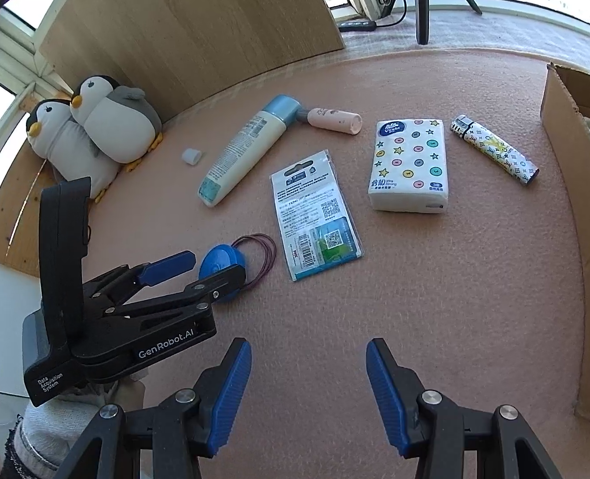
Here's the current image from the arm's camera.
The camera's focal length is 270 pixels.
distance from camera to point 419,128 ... 177 millimetres.
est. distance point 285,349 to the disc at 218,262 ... 89 millimetres.
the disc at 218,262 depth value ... 218 millimetres.
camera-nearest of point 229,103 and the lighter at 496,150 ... The lighter at 496,150.
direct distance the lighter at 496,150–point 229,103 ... 371 millimetres.
